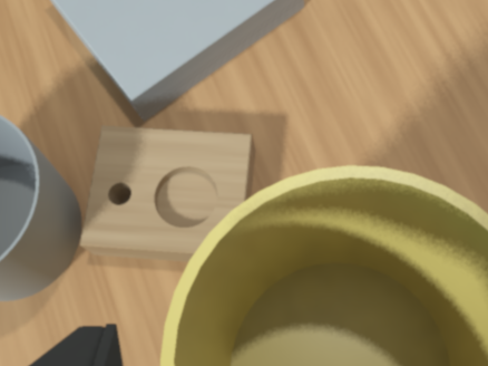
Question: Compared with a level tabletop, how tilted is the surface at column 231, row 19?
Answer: 1°.

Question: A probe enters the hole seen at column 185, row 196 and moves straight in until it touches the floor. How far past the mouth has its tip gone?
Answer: 0.005 m.

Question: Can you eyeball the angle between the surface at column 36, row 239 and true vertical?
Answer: 2°.

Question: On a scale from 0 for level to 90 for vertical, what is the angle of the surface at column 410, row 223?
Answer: 90°.

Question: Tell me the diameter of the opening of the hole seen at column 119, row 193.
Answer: 0.009 m.

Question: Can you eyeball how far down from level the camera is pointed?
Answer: 71°.

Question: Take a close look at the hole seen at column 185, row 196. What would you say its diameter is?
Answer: 0.025 m.

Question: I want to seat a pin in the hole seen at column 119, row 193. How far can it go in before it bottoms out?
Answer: 0.017 m.

